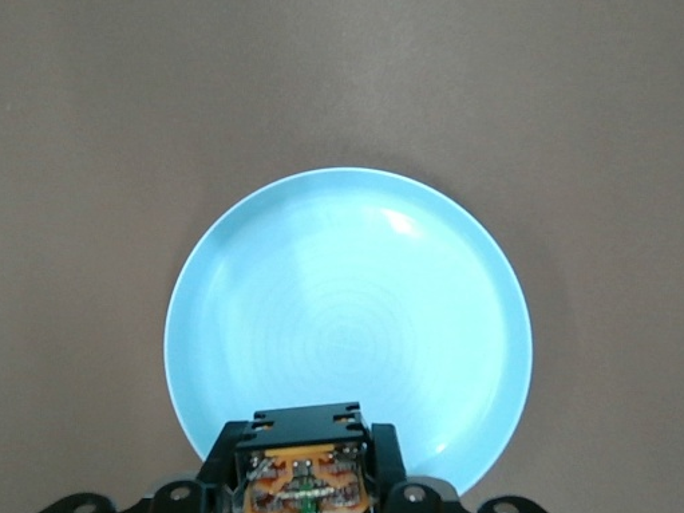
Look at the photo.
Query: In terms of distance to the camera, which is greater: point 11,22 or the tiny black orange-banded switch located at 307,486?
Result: That's point 11,22.
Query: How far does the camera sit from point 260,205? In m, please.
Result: Around 0.269 m.
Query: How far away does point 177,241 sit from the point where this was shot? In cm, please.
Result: Point 177,241 sits about 28.2 cm away.
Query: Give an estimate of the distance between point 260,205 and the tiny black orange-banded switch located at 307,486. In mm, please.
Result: It comes to 167 mm.
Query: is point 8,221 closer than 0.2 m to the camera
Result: No.
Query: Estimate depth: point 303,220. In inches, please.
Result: Its depth is about 10.8 in.
